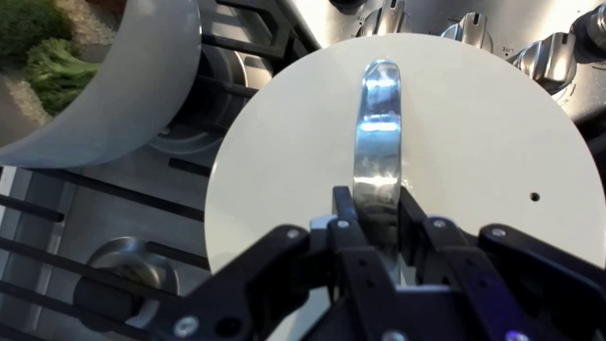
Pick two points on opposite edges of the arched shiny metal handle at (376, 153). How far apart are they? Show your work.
Actual size ≈ 2.1 cm
Opposite edges: (354, 152), (400, 155)
Size in the image = √((400 - 354)² + (155 - 152)²) = 46 px
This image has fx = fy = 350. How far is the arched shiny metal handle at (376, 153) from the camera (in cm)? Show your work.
Distance from the camera = focal length × actual size / size in the image = 350 × 2.1 / 46 = 16.0 cm
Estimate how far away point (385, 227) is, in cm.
15.3
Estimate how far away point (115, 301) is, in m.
0.32
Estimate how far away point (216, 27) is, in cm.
33.0
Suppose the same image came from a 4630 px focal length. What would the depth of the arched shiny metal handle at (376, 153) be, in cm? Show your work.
Distance from the camera = focal length × actual size / size in the image = 4630 × 2.1 / 46 = 211.4 cm
